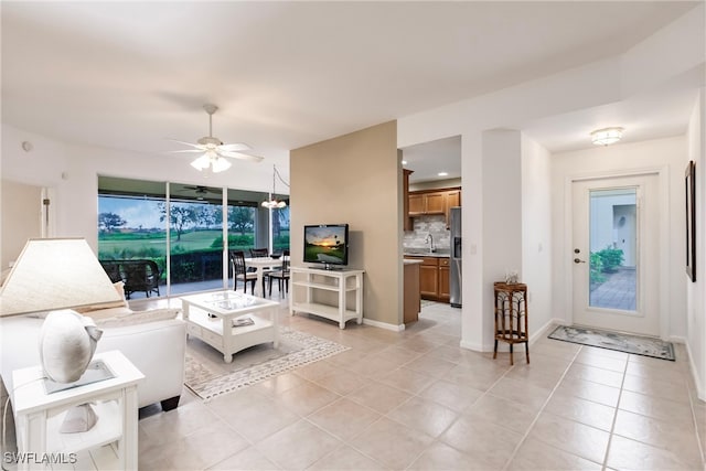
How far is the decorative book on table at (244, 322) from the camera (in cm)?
365.8
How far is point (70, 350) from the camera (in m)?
1.413
